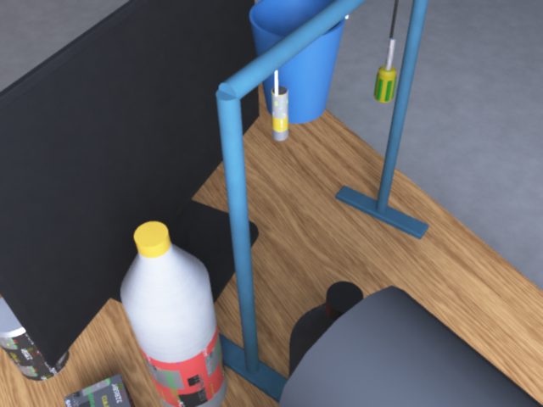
Q: Looking at this photo, what's the depth of the cup @ (x=307, y=65)?
A. 177 mm
B. 298 mm
C. 105 mm
D. 501 mm
A: D. 501 mm
Q: Which of the bottle @ (x=174, y=320) or the screwdriver @ (x=386, y=77) is the shorter distance from the camera?
A. the screwdriver
B. the bottle
A: B. the bottle
Q: Determine the distance from the bottle @ (x=174, y=320) to pixel (x=509, y=225).
A. 2821 mm
B. 1440 mm
A: B. 1440 mm
Q: Determine the distance from pixel (x=90, y=215) to the monitor @ (x=115, y=158).
A. 34 mm
B. 68 mm
A: B. 68 mm
Q: What's the spatial distance between the cup @ (x=307, y=65) and the screwdriver @ (x=386, y=77)?
A. 172 mm
B. 326 mm
C. 90 mm
A: A. 172 mm
